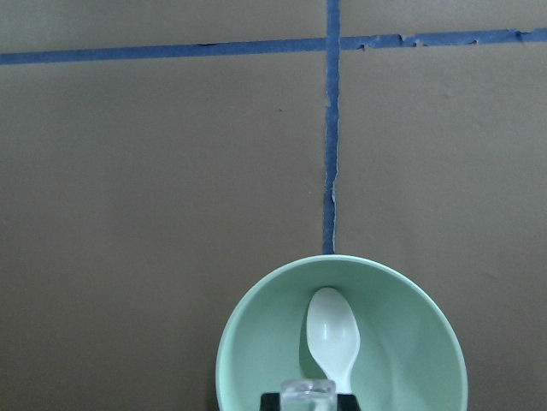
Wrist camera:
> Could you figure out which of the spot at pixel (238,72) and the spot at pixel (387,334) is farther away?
The spot at pixel (238,72)
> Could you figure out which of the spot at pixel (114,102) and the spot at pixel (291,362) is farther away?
The spot at pixel (114,102)
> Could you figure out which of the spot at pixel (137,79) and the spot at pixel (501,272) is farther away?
The spot at pixel (137,79)
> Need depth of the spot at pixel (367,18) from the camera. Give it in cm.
29.0 centimeters
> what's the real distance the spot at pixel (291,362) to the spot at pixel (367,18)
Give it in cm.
25.0 centimeters
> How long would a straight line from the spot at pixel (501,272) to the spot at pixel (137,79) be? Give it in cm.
30.1 centimeters
